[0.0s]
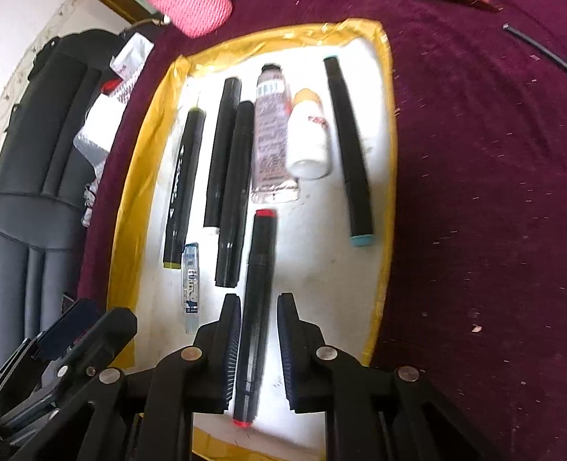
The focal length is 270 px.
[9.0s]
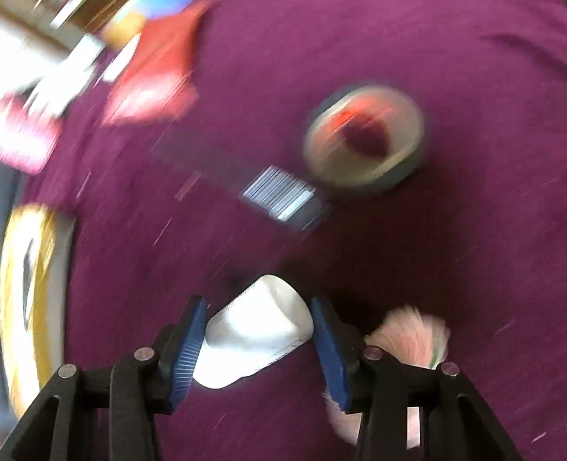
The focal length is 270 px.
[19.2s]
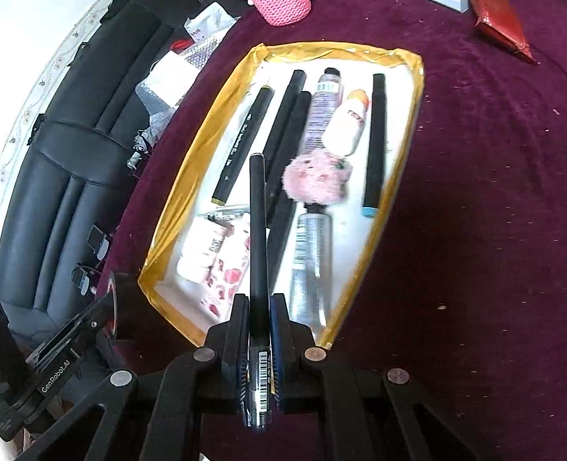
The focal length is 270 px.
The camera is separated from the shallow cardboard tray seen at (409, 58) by 17.3 cm.
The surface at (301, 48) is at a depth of 22.7 cm.
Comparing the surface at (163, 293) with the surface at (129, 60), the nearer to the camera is the surface at (163, 293).
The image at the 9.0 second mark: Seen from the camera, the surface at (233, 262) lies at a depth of 14.9 cm.
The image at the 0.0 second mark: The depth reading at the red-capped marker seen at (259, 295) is 16.0 cm.
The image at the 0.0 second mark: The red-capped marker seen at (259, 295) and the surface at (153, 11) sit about 164.4 cm from each other.
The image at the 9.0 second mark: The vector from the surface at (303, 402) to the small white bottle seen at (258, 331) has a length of 5.5 cm.
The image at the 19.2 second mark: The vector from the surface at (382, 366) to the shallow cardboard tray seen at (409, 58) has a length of 23.9 cm.
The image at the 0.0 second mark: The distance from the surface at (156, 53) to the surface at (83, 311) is 36.1 cm.
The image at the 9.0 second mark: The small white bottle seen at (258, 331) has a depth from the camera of 10.2 cm.
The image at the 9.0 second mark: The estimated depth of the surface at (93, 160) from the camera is 23.5 cm.
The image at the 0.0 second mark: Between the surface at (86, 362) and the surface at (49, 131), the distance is 109.5 cm.
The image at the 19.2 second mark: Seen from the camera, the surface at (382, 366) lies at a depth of 16.8 cm.
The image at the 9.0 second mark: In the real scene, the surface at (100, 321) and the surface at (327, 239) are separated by 19.6 cm, point to point.
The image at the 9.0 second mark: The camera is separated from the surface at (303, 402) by 11.8 cm.
